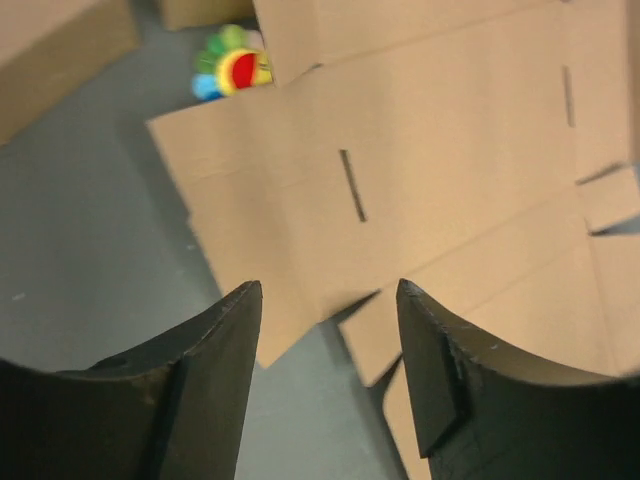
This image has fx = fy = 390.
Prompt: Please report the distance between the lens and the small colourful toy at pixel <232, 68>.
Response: Approximately 258 mm.

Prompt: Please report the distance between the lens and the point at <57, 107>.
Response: Approximately 238 mm.

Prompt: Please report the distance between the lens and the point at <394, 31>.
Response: Approximately 306 mm.

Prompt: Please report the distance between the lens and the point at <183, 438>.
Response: Approximately 73 mm.

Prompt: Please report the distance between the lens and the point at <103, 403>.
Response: Approximately 49 mm.

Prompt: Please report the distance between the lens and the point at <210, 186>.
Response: Approximately 275 mm.

